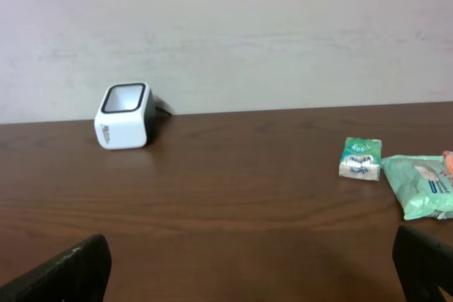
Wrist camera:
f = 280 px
Determine whether the teal packet at x=431, y=196 is positioned to the right of the gripper in the frame. True or false?

true

Quick check: fingertips to the teal packet at x=431, y=196, along the approach axis, how far?

18.9 cm from the fingertips.

